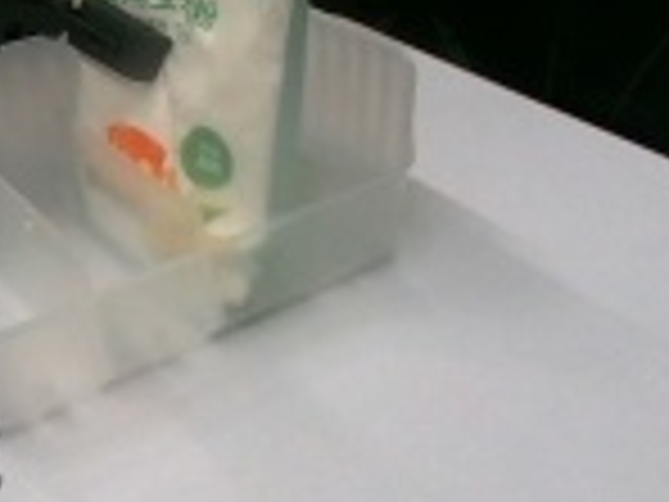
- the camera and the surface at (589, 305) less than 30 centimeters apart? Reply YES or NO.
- NO
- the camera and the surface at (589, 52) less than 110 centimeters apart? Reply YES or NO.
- NO
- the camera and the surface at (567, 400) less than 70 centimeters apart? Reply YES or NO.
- YES
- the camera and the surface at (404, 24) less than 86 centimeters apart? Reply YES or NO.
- NO
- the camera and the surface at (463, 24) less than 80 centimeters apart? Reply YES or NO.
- NO
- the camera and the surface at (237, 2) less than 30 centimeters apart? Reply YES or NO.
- NO
